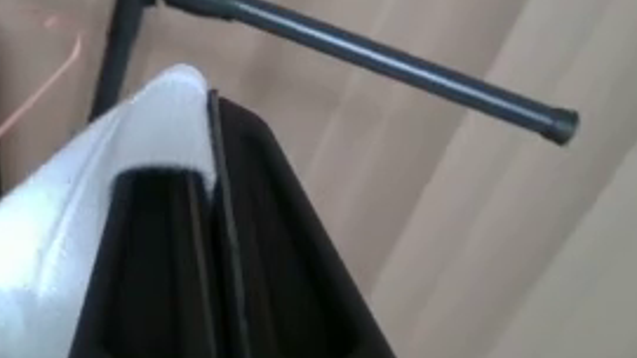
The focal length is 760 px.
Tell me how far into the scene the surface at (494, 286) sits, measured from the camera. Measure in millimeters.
1142 millimeters.
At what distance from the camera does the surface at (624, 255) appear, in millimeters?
1083 millimeters.
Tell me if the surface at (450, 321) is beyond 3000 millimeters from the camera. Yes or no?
No.
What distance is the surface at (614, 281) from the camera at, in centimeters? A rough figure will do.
111 centimeters.
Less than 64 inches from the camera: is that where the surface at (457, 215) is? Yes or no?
Yes.
